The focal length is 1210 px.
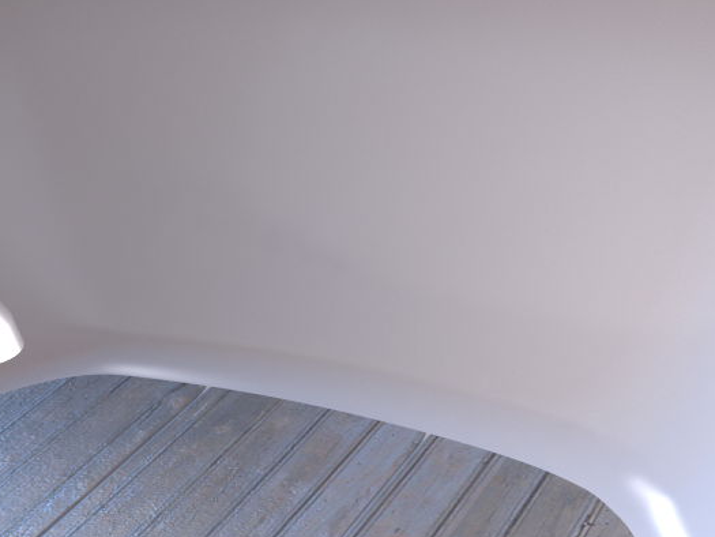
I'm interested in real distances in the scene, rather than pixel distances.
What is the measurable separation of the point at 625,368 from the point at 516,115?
1.27ft

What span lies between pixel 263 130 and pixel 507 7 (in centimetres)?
47

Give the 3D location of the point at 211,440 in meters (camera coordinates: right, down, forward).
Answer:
(-0.22, 0.26, 1.87)

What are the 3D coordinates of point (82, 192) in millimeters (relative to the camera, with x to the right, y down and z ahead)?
(-458, -128, 2079)

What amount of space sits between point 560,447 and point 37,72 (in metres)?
1.05

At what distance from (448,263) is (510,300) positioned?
4.4 inches

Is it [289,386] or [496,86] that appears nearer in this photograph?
[496,86]

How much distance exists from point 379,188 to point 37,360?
68 cm

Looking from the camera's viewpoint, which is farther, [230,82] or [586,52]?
[230,82]

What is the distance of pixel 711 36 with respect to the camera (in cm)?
148

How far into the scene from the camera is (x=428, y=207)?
1.80m

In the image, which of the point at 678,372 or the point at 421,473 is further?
the point at 421,473

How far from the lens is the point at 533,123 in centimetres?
167

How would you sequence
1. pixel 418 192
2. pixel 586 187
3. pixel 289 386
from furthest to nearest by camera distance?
pixel 289 386
pixel 418 192
pixel 586 187

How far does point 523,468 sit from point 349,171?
0.52 metres

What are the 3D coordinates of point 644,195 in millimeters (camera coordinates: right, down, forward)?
(387, -98, 1597)

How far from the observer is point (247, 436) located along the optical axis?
187 cm

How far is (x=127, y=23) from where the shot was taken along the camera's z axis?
1.95 metres

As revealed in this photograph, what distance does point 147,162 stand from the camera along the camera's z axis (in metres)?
2.02

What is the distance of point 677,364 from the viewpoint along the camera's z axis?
1604 mm

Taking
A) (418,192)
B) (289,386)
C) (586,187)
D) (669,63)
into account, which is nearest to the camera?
(669,63)

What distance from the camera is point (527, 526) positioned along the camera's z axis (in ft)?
5.31

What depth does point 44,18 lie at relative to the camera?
201 centimetres
